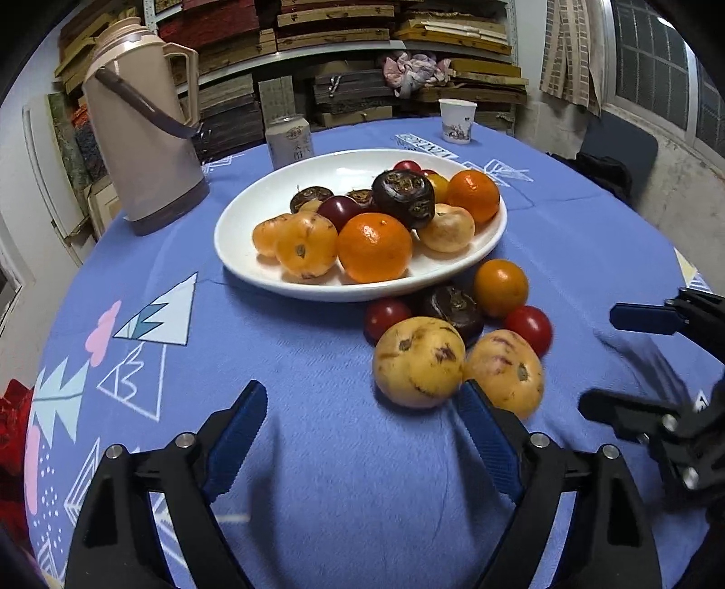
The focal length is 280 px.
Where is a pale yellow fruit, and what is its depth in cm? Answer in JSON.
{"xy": [419, 359], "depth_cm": 11.3}
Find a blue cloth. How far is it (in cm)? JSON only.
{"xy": [351, 491], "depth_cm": 11.0}
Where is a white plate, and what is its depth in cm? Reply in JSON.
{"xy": [343, 172], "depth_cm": 31.4}
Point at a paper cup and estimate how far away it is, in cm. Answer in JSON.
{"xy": [456, 113], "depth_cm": 39.0}
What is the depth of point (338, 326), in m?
0.177
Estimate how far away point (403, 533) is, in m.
0.094
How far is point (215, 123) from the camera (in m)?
0.959
